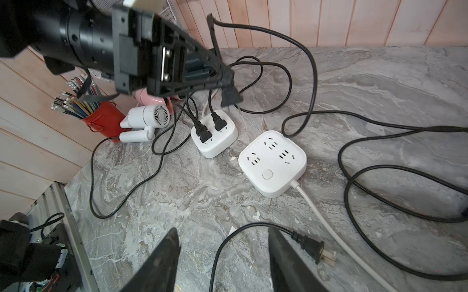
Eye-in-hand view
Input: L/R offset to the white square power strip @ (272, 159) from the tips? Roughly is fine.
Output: right 81 millimetres
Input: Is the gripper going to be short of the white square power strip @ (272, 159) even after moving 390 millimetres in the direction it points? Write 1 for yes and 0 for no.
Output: 0
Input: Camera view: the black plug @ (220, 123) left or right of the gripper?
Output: left
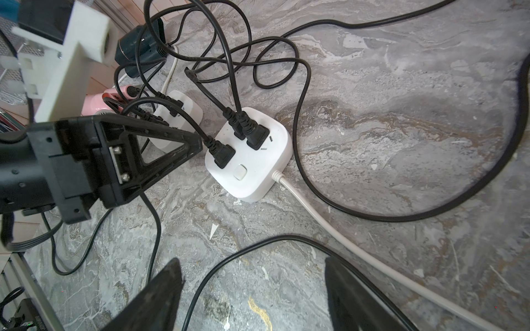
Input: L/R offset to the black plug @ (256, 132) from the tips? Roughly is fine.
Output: right 1 millimetre
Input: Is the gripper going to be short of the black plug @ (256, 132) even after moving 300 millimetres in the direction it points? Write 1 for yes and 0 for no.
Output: 0
